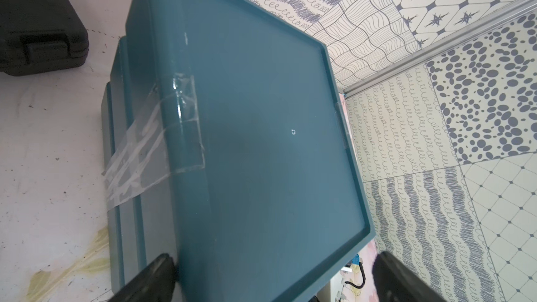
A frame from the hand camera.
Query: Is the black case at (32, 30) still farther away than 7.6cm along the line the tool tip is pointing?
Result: yes
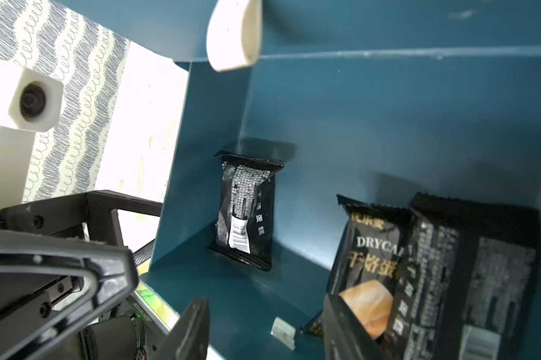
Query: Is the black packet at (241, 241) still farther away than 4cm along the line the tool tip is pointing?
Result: yes
